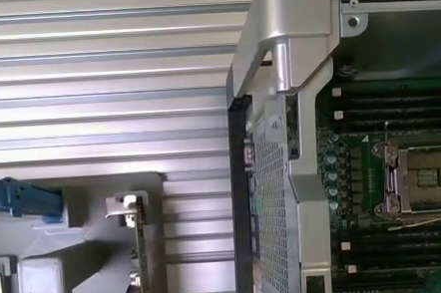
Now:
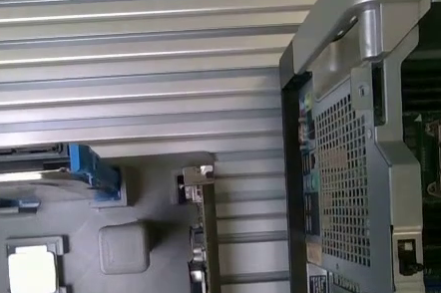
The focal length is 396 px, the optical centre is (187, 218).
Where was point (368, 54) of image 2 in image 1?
[281, 87]
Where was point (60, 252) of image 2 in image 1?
[7, 273]
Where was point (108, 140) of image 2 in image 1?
[55, 160]
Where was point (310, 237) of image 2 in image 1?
[255, 259]
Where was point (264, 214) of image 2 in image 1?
[215, 234]
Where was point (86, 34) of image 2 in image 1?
[35, 54]
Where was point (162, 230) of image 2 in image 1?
[109, 251]
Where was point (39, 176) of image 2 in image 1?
out of view
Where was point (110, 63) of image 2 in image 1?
[59, 83]
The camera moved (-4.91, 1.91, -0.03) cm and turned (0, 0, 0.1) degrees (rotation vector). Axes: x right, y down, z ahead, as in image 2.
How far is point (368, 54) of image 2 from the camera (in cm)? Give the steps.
Same point in image 1: (281, 87)
Lens distortion: small
Corrected for the turn = (281, 87) rotated by (0, 0, -0.1) degrees = (281, 87)
Parallax in x = 281 - 368 = -87 px
Pixels from centre = 281 - 187 = 94 px
Depth = (focal length * move right - pixels from centre * move ahead) / parallax = (396 * (-4.91) - 94 * (-0.03)) / (-87) = (-1944.36 - (-2.82)) / (-87) = -1941.54 / (-87) = 22.3 cm
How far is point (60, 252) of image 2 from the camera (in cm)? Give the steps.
Same point in image 1: (7, 273)
Lens distortion: small
Corrected for the turn = (7, 273) rotated by (0, 0, -0.1) degrees = (7, 273)
Parallax in x = 7 - 60 = -53 px
Pixels from centre = 7 - 187 = -180 px
Depth = (focal length * move right - pixels from centre * move ahead) / parallax = (396 * (-4.91) - (-180) * (-0.03)) / (-53) = (-1944.36 - 5.4) / (-53) = -1949.76 / (-53) = 36.8 cm
